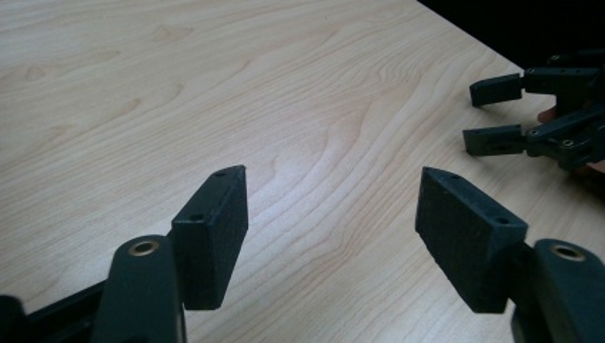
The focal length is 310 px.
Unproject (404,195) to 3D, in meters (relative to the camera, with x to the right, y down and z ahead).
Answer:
(0.072, 0.016, 0.219)

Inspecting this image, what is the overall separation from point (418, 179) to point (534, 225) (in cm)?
9.2

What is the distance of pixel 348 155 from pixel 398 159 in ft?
0.132

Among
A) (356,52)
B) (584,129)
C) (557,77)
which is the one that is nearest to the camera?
(584,129)

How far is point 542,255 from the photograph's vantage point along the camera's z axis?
0.203 feet

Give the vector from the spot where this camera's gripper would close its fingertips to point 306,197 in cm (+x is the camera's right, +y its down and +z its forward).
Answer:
(-0.7, 1.0, 8.9)

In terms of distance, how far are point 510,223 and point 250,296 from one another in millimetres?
131

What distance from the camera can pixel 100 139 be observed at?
0.198m

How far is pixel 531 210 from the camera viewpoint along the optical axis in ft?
0.771

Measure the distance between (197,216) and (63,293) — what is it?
12.5 cm

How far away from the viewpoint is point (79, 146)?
0.630 feet

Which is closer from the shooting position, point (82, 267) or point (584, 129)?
point (82, 267)

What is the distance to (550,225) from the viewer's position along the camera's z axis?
0.757ft

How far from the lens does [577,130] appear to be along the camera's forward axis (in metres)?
0.205

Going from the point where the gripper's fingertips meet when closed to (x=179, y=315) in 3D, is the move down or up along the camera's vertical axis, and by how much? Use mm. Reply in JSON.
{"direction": "down", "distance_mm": 16}

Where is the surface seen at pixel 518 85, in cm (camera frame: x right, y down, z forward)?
(18.9, -7.6, 26.9)

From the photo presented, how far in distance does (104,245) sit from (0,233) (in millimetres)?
49

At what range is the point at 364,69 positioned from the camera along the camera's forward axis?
11.67 inches

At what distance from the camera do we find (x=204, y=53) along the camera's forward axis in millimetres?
265

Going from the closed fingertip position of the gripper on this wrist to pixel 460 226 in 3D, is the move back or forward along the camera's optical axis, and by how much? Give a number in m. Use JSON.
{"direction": "back", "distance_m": 0.035}

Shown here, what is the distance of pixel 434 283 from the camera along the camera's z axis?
0.186m

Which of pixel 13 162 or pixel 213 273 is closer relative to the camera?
pixel 213 273

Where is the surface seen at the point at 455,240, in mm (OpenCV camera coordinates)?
(40, 18, 81)

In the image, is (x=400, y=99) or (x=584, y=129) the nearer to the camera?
(x=584, y=129)

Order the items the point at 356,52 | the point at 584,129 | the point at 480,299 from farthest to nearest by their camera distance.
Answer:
1. the point at 356,52
2. the point at 584,129
3. the point at 480,299

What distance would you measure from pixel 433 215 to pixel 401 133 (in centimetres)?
17.5

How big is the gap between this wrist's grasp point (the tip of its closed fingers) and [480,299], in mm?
57
